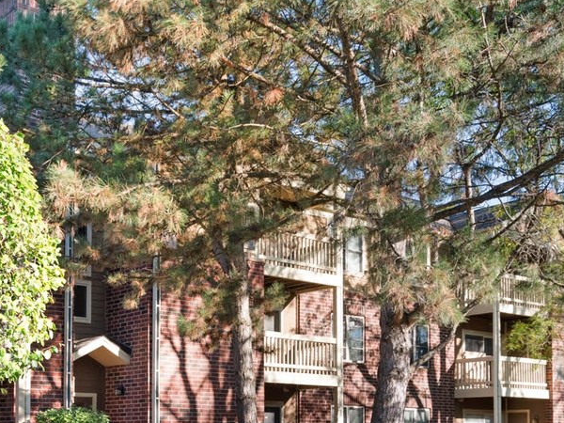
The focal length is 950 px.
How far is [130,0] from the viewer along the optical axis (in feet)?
40.7

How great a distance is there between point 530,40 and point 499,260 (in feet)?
8.90

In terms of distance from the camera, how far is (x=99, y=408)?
2099 centimetres

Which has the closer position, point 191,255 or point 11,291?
point 11,291

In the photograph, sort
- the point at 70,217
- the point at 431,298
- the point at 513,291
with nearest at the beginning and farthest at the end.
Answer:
1. the point at 431,298
2. the point at 70,217
3. the point at 513,291

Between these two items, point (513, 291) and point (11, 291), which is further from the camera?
point (513, 291)

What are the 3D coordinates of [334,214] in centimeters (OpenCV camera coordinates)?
(69, 6, 1303)

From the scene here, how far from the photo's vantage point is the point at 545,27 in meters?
11.6

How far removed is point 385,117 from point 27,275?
5141 millimetres

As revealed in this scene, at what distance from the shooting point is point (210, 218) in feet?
44.0

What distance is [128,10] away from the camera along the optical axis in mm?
12514

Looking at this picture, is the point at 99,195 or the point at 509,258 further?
the point at 509,258

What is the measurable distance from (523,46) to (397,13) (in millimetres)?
1585

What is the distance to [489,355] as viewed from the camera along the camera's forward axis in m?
29.6

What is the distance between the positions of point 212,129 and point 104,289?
9.08 m

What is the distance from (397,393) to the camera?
1434 cm

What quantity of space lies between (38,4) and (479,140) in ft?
27.0

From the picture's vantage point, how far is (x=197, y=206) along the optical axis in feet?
43.1

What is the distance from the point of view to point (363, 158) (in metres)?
11.4

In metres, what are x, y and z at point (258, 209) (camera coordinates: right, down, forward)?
(-0.37, -0.02, 14.03)

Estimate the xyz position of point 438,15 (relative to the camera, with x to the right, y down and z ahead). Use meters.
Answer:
(1.75, -2.20, 11.38)

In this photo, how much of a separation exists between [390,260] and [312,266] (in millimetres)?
11436

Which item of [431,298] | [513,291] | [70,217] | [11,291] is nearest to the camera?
[11,291]
